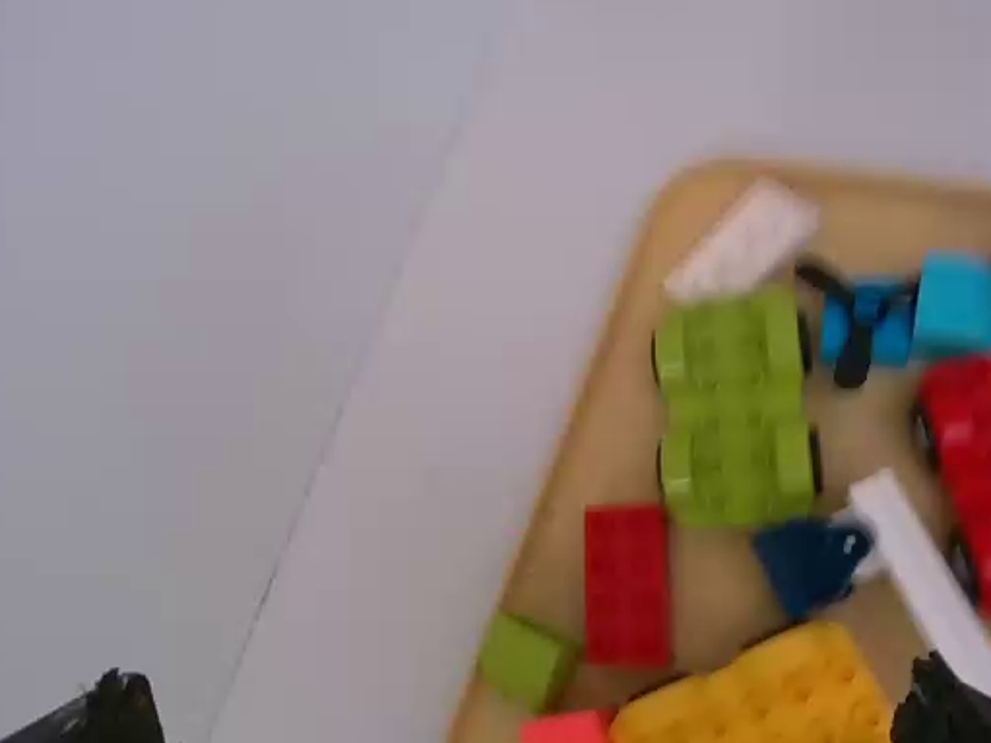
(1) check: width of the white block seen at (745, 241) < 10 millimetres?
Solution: No
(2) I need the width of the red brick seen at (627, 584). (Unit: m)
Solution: Approximately 0.029 metres.
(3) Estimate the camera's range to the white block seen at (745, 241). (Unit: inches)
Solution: Close to 10.3 inches.
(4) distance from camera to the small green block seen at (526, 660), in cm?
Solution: About 26.2 centimetres from the camera.
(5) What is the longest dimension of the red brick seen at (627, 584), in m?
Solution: Around 0.055 metres long.
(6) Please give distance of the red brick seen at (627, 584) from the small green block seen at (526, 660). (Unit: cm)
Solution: That's roughly 4.4 centimetres.
